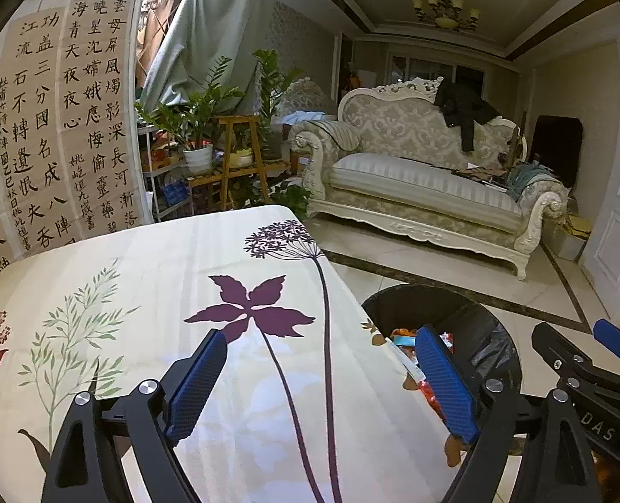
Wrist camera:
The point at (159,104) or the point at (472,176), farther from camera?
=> The point at (472,176).
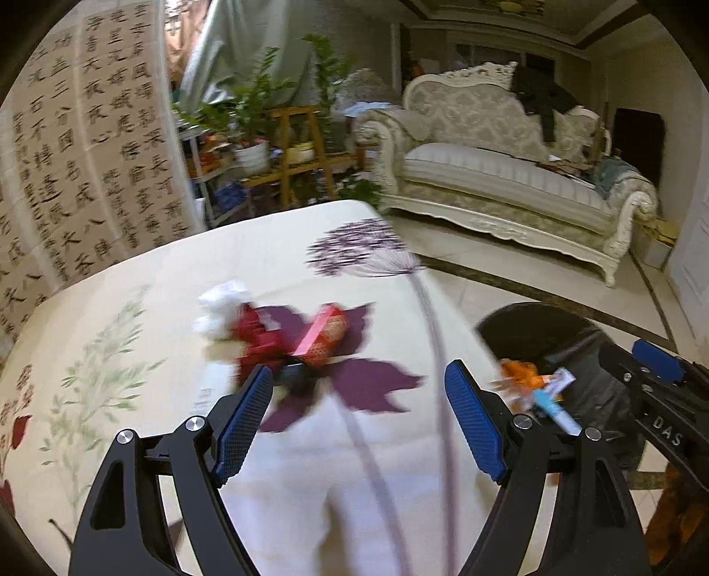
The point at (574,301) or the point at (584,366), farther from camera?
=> The point at (574,301).
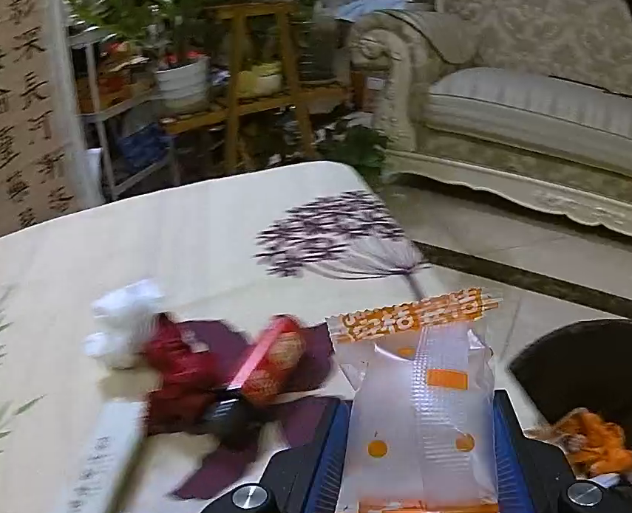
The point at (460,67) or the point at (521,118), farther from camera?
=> The point at (460,67).
